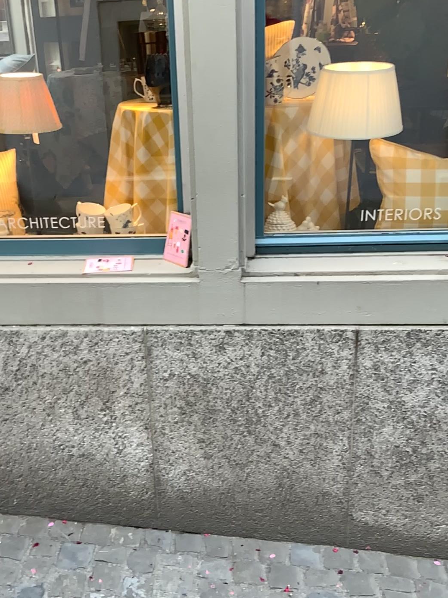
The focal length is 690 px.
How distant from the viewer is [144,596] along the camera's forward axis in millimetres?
1985

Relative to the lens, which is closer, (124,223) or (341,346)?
(341,346)

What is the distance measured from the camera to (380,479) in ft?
7.09

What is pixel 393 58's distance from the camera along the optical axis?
3006mm

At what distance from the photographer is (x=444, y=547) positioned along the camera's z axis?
223cm

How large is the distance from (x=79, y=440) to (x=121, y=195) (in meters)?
0.88

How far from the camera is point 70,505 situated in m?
2.25

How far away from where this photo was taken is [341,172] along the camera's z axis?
95.9 inches

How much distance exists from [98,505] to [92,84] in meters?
2.13

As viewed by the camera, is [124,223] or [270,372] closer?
[270,372]

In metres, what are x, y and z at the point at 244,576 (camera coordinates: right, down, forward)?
(0.06, 0.85, 2.09)

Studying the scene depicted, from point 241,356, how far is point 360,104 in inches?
31.4

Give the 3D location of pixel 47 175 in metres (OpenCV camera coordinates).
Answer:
(-0.96, -0.67, 3.73)

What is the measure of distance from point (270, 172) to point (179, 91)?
0.55 m

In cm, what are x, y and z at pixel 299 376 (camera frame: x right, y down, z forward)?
(22, 23, 205)

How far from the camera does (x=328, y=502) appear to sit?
2202mm

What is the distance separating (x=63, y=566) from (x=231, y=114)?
56.2 inches

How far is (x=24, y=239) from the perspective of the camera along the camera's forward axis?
7.25 ft

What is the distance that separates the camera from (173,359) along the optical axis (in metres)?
2.06

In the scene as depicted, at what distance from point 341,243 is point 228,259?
350 mm
